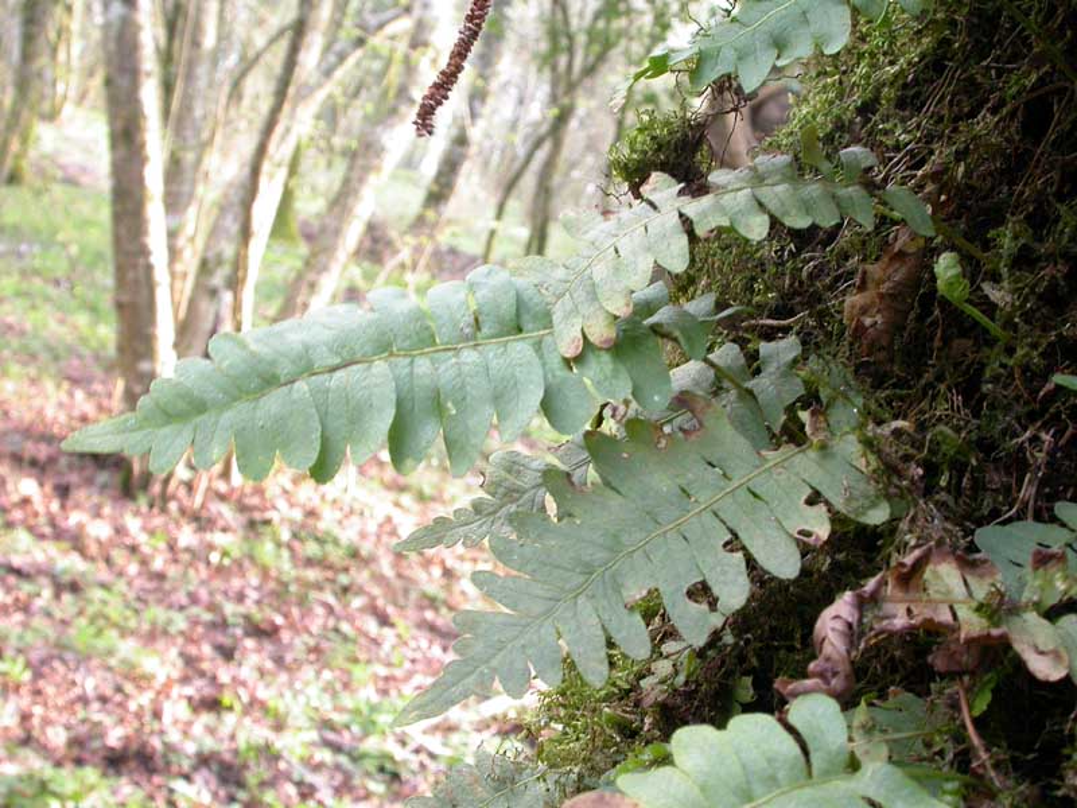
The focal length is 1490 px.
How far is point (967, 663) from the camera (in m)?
0.41
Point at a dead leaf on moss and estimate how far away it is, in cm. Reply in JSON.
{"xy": [885, 296], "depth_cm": 49.1}
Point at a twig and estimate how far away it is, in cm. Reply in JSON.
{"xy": [978, 739], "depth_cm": 39.7}
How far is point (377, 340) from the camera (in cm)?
45.8
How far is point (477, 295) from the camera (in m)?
0.47
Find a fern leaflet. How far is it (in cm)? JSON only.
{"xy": [387, 380], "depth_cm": 44.9}
